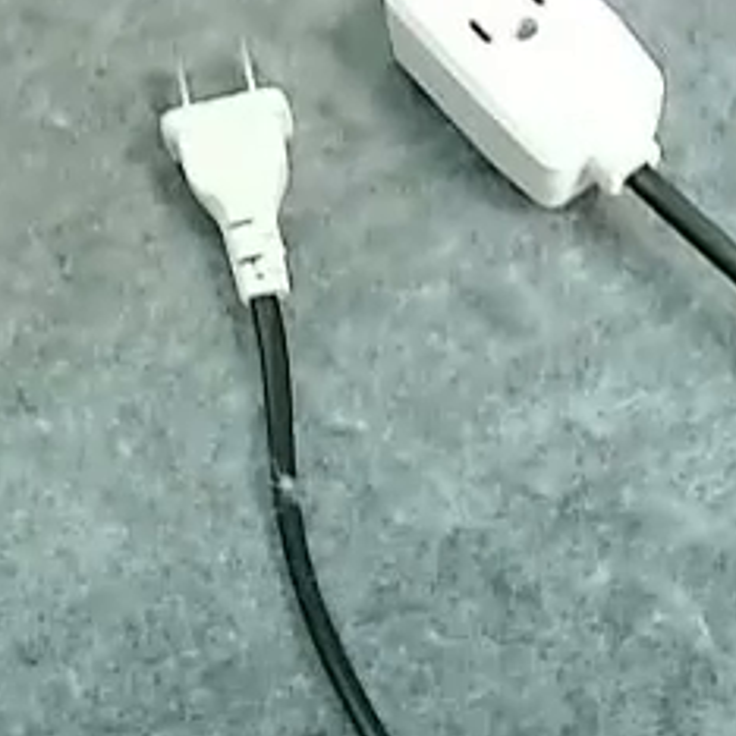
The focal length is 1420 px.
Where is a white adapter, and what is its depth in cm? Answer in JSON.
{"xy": [507, 39], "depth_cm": 24.9}
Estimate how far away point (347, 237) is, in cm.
26.5
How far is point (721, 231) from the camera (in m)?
0.243
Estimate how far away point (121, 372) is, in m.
0.262
